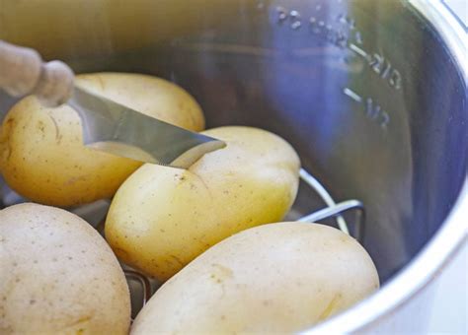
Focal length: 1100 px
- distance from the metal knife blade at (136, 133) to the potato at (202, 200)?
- Roughly 4.1cm.
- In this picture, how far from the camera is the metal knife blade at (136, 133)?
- Roughly 45.3cm from the viewpoint.
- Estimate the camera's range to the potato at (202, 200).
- Roughly 46.7cm from the viewpoint.
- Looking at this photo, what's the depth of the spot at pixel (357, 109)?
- I'd say 54.6cm.
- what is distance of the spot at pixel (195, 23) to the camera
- Close to 55.9cm.
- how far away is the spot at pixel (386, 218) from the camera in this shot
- About 54.7cm.
